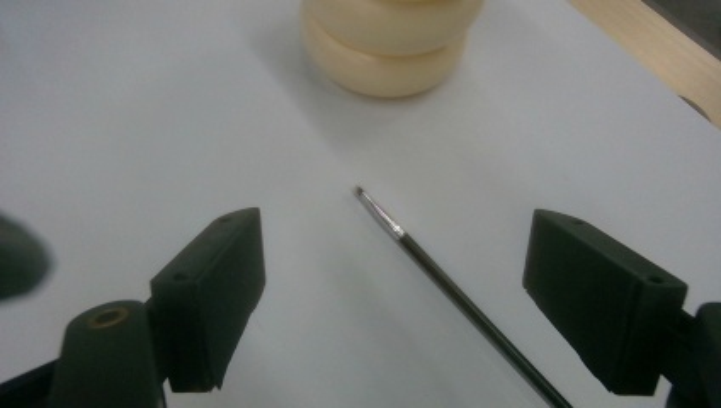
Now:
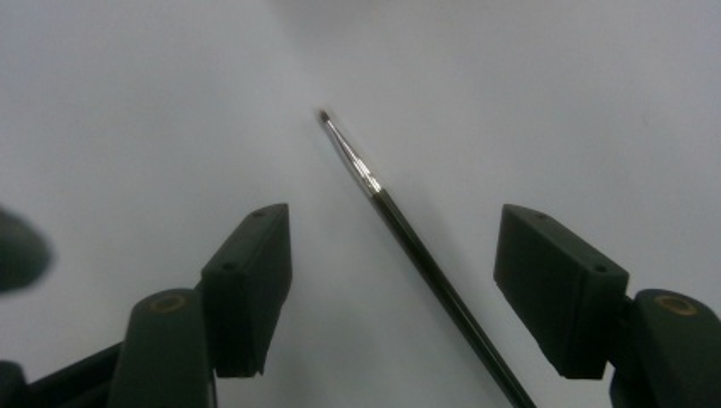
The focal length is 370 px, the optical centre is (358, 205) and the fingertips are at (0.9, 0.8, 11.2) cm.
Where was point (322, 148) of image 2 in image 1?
[356, 214]
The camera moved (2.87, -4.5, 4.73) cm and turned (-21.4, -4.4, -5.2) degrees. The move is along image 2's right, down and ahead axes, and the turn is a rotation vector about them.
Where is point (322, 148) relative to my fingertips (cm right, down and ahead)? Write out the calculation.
Same point in image 1: (356, 214)
Lens distortion: small
With the camera's turn undone = (356, 214) rotated by (21.4, 4.4, 5.2) degrees = (391, 71)
Parallax in y = 71 − 148 = -77 px
Pixels from centre = 71 − 205 = -134 px
Depth = (focal length × move down − pixels from centre × move ahead) / parallax = (370 × (-4.5) − (-134) × 4.73) / (-77) = (-1665 − (-633.82)) / (-77) = -1031.18 / (-77) = 13.4 cm
Right of the camera = (x − centre x) × depth / focal length = (322 − 358) × 13.4 / 370 = -1.3 cm
Down from the camera = (y − centre y) × depth / focal length = (148 − 205) × 13.4 / 370 = -2.1 cm
Offset = (right, down, depth) − fingertips = (-1.3, -2.1, 13.4) − (0.9, 0.8, 11.2) = (-2.2, -2.9, 2.2) cm
Between the fingers? no
